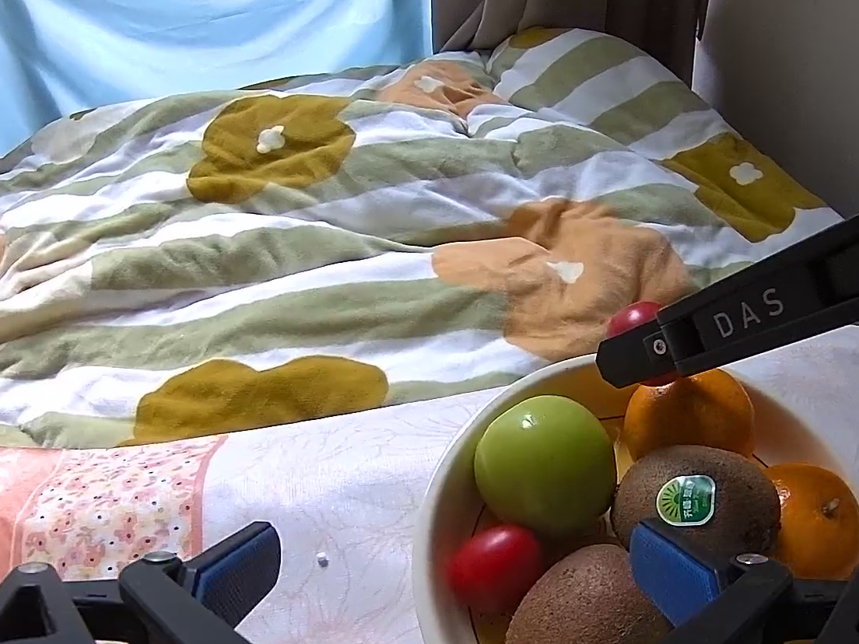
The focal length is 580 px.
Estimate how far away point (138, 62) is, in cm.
103.1
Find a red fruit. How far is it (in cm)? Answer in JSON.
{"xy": [496, 567], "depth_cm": 20.0}
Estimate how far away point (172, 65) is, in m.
1.063
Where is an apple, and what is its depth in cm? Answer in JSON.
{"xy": [543, 461], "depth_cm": 20.9}
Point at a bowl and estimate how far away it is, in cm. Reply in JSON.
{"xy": [461, 640], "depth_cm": 19.3}
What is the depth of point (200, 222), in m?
0.681
